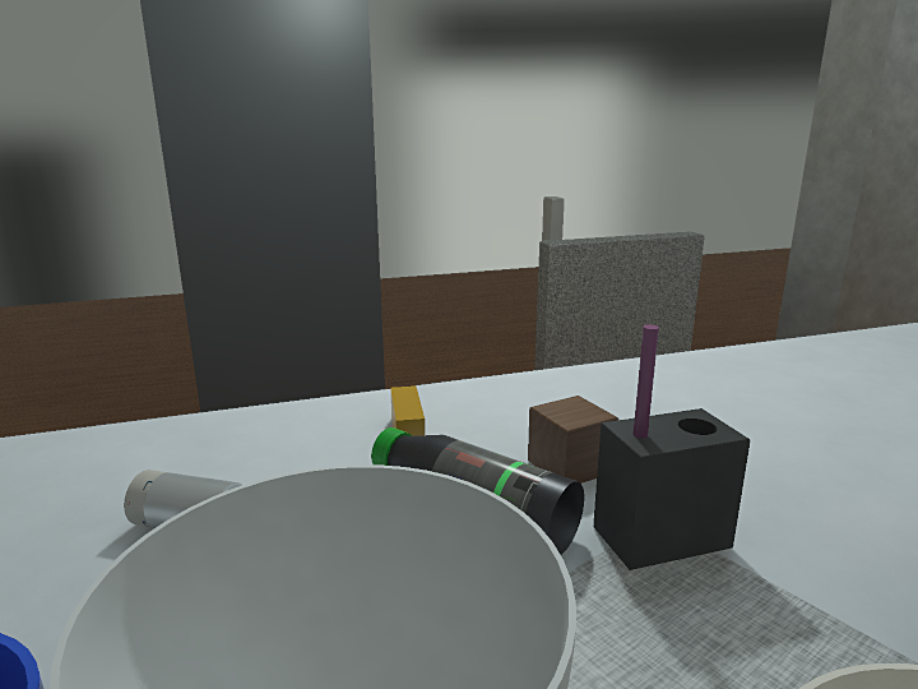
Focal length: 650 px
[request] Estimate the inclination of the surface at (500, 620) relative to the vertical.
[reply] 25 degrees
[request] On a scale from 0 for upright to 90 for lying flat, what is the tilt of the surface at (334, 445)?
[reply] 90 degrees
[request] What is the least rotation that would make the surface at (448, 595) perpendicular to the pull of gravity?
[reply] 57 degrees
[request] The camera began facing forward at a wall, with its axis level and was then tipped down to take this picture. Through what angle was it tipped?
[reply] 19 degrees
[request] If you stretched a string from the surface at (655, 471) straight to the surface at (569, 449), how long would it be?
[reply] 9 cm
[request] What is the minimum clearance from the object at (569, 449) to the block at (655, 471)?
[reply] 4 cm
